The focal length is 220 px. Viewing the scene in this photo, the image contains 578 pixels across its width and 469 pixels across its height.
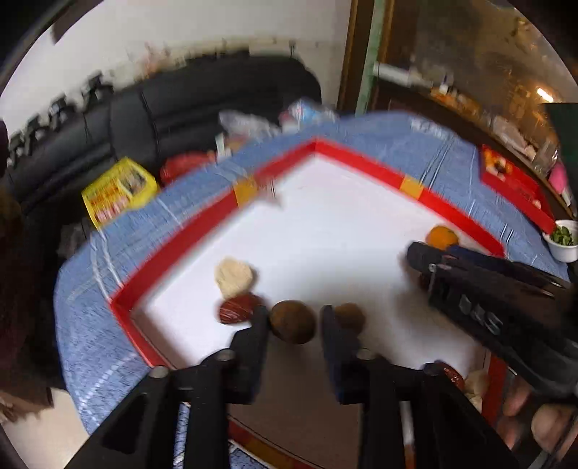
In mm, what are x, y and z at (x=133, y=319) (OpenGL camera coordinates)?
(-106, -43, -119)

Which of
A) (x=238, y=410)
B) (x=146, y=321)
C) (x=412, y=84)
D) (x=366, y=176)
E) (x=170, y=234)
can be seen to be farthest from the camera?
(x=412, y=84)

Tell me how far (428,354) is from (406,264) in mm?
78

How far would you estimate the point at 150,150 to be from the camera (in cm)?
70.3

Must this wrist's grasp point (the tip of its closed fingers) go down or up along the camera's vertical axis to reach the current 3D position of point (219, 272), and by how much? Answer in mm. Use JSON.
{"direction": "up", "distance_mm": 25}

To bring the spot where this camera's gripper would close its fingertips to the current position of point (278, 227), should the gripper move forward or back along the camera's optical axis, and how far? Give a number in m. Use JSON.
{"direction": "forward", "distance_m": 0.051}

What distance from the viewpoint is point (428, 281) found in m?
0.15

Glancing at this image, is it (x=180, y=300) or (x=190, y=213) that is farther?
(x=190, y=213)

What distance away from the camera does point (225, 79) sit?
737 millimetres

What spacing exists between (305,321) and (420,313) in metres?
0.10

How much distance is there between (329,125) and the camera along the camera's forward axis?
0.34 meters

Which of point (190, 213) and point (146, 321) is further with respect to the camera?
point (190, 213)

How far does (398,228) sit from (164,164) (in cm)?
90.9

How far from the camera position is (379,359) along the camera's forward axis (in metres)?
0.07

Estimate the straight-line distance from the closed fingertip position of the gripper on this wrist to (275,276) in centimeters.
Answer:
3.3

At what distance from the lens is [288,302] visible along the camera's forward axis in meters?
0.12

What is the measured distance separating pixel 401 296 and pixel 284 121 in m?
0.94

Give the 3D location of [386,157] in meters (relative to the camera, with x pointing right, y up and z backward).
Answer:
(0.144, 0.147, -0.287)

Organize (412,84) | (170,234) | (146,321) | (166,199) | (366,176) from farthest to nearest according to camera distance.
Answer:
1. (412,84)
2. (366,176)
3. (166,199)
4. (170,234)
5. (146,321)

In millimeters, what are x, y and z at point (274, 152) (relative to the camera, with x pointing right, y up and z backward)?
(-20, 129, -254)

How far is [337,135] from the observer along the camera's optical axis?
0.31 metres

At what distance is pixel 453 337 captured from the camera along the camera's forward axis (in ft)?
0.43

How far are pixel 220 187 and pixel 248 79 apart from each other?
0.97m

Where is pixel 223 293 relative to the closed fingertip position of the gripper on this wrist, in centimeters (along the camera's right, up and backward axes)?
(-4.1, 1.2, -0.2)

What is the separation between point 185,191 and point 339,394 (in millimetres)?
207

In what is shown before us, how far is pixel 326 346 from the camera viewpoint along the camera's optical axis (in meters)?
0.09

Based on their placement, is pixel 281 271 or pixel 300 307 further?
pixel 281 271
